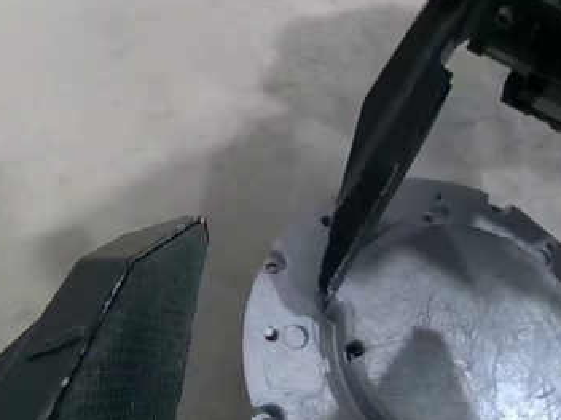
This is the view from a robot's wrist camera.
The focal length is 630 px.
Q: Camera-to-spot at (458, 237) range? Answer in cm. A rough figure will do.
A: 15
Q: Say the depth of the spot at (528, 101). Answer in cm. A rough figure will do.
A: 15
Q: Between the spot at (455, 167) and the lid at pixel (467, 341), what's closest to the camera?
A: lid at pixel (467, 341)
